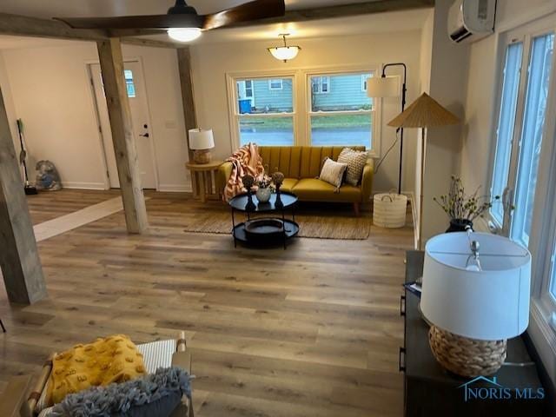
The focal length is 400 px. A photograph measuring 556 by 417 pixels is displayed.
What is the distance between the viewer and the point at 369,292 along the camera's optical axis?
3293 millimetres

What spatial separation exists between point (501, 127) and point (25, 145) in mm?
7675

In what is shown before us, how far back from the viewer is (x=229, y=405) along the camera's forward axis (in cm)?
220

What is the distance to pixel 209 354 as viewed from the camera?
103 inches

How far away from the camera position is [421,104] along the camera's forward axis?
2977mm

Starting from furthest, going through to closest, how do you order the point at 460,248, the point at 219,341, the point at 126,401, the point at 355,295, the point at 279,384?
1. the point at 355,295
2. the point at 219,341
3. the point at 279,384
4. the point at 460,248
5. the point at 126,401

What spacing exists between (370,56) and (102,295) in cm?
434

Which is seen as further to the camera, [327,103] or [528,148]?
[327,103]

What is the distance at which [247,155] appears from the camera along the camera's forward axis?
575cm

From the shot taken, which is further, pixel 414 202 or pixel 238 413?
pixel 414 202

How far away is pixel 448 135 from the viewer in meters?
3.39

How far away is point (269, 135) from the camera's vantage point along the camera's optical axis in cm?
618

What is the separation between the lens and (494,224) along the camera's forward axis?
2258 mm

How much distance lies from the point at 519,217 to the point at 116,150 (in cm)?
409

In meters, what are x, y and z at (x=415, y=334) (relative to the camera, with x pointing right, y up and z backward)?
(0.58, -0.53, -1.70)

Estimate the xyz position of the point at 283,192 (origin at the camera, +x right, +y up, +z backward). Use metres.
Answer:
(0.07, 0.19, -4.81)

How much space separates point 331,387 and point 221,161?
4.58m

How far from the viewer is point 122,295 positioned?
11.3 ft

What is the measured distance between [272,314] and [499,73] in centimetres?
218

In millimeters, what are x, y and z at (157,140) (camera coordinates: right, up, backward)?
(-1961, 1112, -6566)

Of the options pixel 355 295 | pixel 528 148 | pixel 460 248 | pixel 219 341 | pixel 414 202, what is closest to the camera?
pixel 460 248

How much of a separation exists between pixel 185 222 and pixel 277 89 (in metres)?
2.39

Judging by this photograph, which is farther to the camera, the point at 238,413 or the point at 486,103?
the point at 486,103
